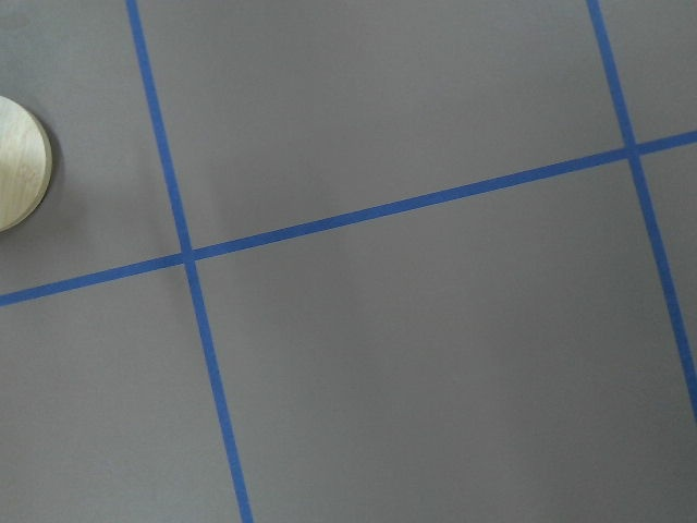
Question: The point at (x=285, y=279): less than 21 cm from camera?
Answer: no

Question: What's the range from the camera to the point at (x=448, y=190)? In centimeters, please. Round it.
Answer: 44 cm

Question: Estimate the camera's range to the point at (x=558, y=215). In centimeters, please. Round it.
Answer: 44 cm

Question: Could you estimate how far the point at (x=550, y=221) is from the camera? In centimeters, please. Round it.
Answer: 44 cm

Question: Tell me if the point at (x=384, y=134) is beyond 32 cm from the camera.
Answer: yes

Question: distance from camera to the point at (x=513, y=178)? In centimeters, please. Round it.
Answer: 44 cm

Question: Are the camera and the point at (x=370, y=70) separated by more than 90 cm?
Answer: no

